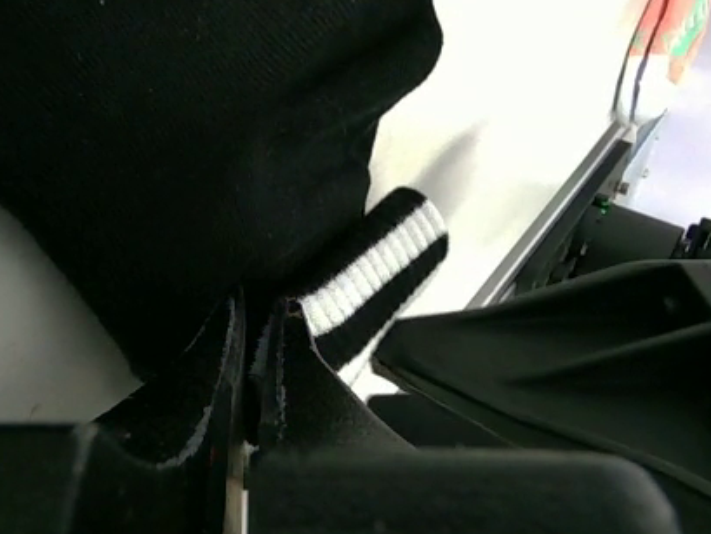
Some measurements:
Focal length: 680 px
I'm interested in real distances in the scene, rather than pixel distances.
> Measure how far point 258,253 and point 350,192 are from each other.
3.6 cm
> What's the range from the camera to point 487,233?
32.7 cm
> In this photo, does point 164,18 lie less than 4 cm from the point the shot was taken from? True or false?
false
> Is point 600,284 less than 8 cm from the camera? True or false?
false
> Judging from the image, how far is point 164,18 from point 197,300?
5.4 cm
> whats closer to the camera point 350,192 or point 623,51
point 350,192
